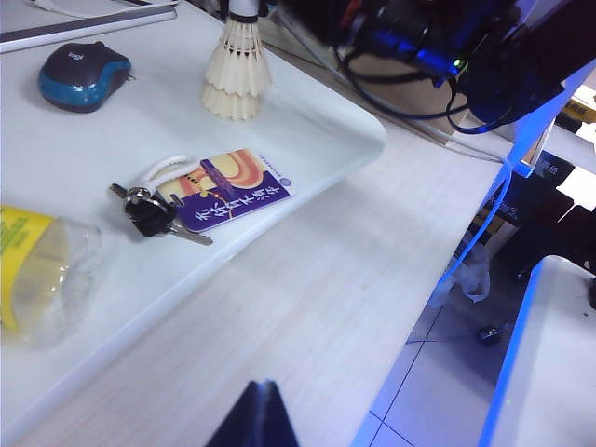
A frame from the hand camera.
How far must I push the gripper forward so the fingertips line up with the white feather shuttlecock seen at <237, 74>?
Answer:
Approximately 35.3 centimetres.
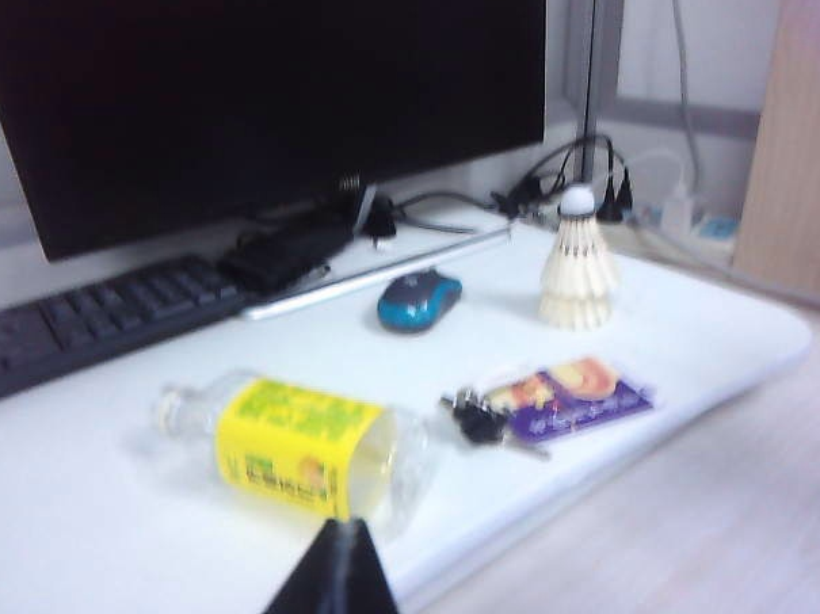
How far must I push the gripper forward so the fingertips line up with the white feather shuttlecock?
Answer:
Approximately 37.7 centimetres.
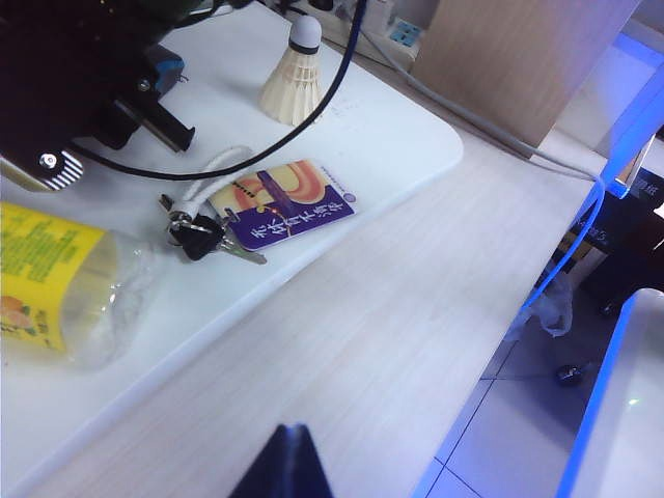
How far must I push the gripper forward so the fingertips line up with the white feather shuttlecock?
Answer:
Approximately 36.1 centimetres.
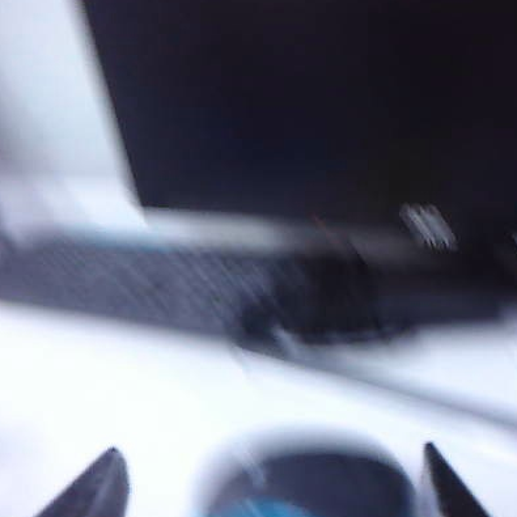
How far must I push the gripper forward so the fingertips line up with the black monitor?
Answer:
Approximately 25.4 centimetres.
